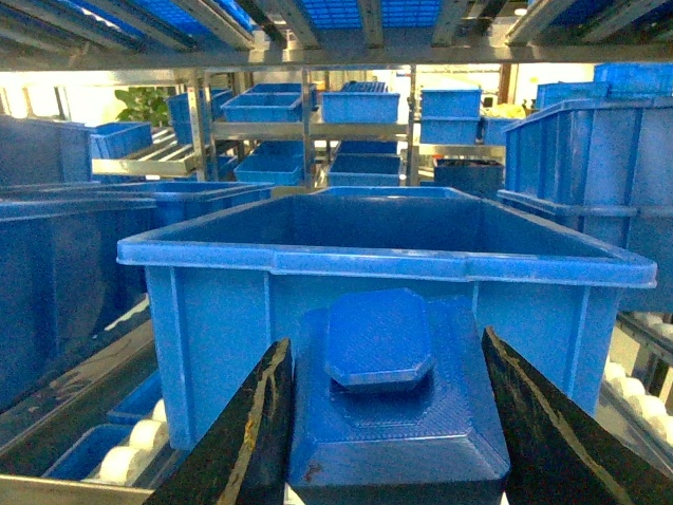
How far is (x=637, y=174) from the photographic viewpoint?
1.989 feet

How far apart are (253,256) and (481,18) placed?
837mm

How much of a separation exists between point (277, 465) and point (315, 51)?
3.397 feet

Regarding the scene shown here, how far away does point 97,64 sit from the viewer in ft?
3.573

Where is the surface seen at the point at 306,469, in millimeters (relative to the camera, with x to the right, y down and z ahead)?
(-5, 37, 71)

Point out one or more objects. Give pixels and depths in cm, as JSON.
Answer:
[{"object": "blue bin", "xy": [385, 258], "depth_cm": 26.1}]

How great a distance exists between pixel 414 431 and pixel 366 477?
1.1 cm

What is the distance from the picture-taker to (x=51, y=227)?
16.49 inches

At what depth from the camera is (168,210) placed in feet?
2.350

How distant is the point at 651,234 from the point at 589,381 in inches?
18.52

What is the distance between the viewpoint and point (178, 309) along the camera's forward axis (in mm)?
293

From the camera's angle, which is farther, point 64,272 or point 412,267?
point 64,272

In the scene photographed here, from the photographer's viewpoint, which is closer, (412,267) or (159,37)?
(412,267)

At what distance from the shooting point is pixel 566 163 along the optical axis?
25.35 inches

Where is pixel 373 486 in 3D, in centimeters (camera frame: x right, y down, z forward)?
(0.6, 3.8, 6.8)

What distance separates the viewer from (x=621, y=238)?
0.626 metres

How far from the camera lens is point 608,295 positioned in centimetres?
25.6
